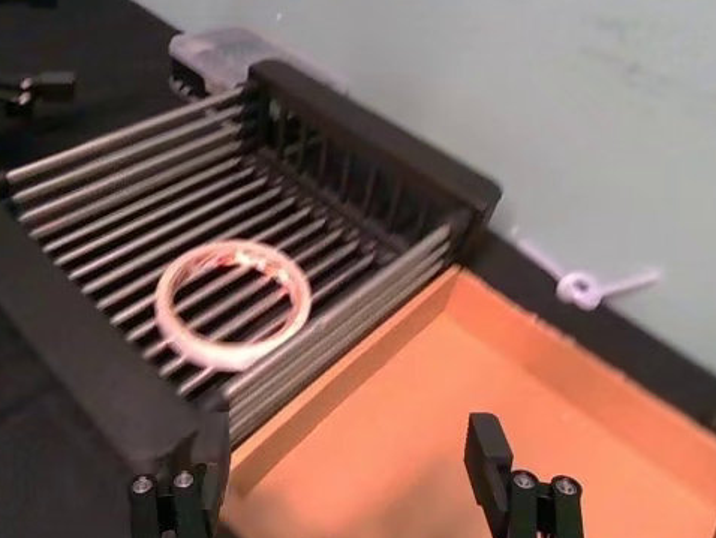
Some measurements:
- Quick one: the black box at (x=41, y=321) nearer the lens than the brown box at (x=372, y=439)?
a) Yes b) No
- a
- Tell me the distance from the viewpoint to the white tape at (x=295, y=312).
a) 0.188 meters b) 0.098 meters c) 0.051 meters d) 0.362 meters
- d
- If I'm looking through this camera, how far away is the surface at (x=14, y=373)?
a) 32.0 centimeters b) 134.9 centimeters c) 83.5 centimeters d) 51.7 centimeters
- a
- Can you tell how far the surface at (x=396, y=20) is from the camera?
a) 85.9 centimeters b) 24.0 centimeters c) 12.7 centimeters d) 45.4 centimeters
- d
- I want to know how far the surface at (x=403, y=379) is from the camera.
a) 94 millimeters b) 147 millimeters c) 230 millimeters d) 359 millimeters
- d
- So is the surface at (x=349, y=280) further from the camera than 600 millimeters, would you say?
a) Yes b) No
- b
